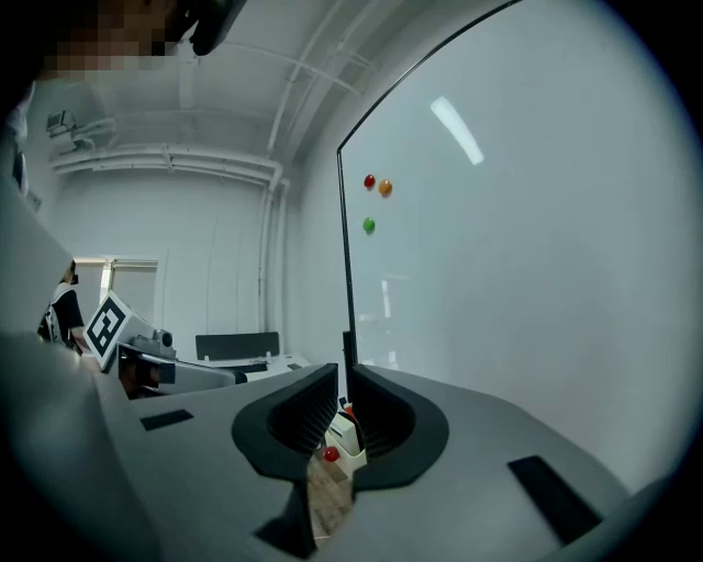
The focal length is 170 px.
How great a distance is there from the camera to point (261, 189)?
1867 mm

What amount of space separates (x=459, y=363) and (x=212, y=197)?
246.0 centimetres

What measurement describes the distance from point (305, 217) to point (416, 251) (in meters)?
1.840

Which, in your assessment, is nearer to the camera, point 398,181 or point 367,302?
point 398,181

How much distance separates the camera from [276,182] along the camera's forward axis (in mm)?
1762

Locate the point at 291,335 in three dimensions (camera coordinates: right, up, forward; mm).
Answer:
(-630, -582, 1744)

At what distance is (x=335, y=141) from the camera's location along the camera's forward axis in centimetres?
135.7

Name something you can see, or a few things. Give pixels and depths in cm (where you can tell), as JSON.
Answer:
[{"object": "red cap", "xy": [331, 452]}, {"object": "box", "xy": [349, 429], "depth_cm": 22.7}]

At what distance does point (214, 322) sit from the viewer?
1.376 metres

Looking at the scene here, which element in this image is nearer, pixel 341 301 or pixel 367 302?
pixel 367 302

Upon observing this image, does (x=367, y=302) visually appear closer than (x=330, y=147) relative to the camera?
Yes

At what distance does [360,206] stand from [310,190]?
1777 mm

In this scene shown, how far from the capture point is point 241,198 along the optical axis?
5.591 feet

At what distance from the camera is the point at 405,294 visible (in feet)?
0.850

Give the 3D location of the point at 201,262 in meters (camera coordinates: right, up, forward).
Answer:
(-1.522, 0.207, 1.388)

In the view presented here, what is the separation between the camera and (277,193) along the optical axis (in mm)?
1984

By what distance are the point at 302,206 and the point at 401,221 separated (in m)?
2.041

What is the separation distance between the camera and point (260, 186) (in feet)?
6.114
